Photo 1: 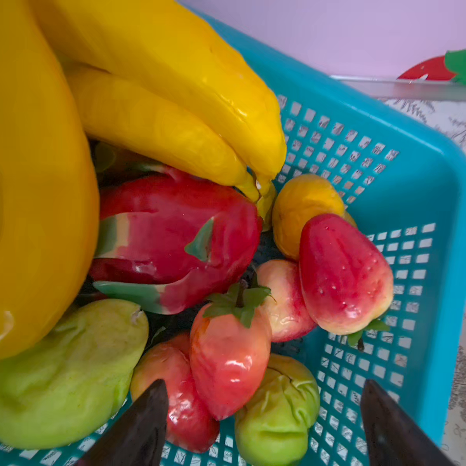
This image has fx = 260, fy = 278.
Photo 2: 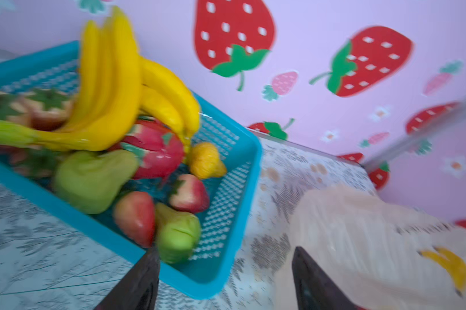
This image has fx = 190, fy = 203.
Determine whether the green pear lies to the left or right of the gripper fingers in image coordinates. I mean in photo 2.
left
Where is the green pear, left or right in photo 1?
left
